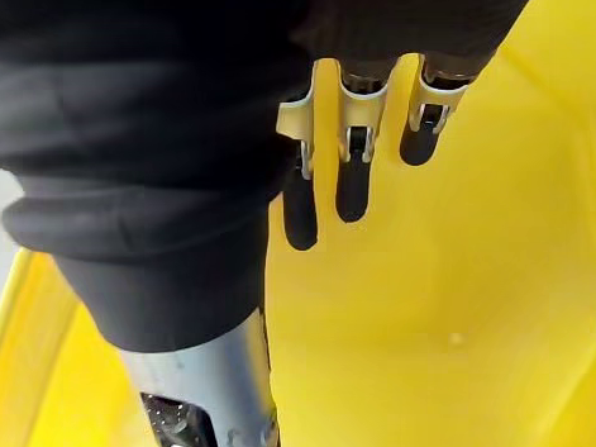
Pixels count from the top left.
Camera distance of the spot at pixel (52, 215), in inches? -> about 2.1 inches
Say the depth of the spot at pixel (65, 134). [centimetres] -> about 4.7 centimetres
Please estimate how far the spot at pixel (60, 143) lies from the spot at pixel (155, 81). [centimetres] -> about 1.4 centimetres
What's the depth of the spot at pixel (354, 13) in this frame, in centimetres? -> about 6.6 centimetres
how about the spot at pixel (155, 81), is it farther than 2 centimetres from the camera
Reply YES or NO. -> YES
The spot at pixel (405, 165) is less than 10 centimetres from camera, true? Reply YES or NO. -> NO
